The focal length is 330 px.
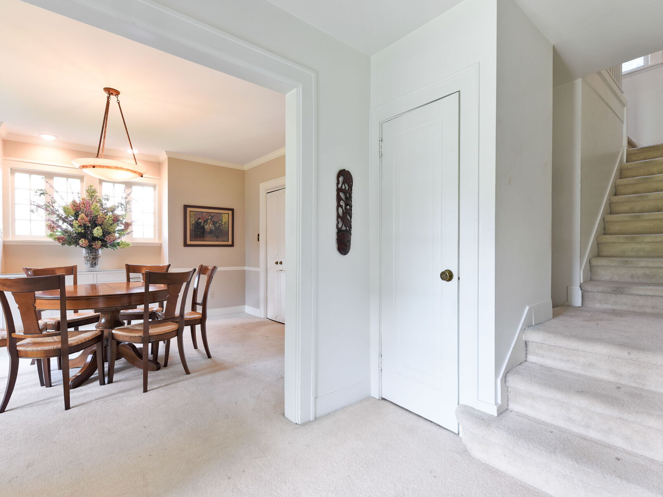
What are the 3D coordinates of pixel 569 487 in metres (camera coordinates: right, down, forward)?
(1.06, 1.06, 1.46)

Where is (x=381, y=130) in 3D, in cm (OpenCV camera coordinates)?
(38, -90, 251)

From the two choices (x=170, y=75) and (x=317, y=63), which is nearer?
(x=317, y=63)

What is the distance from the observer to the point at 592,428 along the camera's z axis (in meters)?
1.66

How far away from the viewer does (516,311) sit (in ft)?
6.92

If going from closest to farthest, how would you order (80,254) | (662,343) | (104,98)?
(662,343) → (104,98) → (80,254)

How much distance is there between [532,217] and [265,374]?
2.53 meters

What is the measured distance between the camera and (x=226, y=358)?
3.49 m

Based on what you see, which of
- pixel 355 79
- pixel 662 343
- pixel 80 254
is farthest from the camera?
pixel 80 254

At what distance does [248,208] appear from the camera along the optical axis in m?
5.89

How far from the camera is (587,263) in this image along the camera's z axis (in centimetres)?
318

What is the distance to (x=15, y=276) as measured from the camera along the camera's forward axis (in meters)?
4.21

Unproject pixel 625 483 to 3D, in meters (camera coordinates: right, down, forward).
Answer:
(1.22, 0.98, 1.36)

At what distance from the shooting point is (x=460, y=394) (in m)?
2.03

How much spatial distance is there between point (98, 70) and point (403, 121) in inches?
103

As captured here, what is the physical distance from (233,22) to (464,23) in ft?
4.49

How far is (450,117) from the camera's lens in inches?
81.4

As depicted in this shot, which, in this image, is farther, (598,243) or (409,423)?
(598,243)

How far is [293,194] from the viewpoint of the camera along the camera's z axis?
2.20 m

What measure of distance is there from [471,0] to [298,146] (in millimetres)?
1335

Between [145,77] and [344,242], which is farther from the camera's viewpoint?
[145,77]

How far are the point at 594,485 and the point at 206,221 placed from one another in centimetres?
544

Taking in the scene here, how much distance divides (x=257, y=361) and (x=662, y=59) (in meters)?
7.42
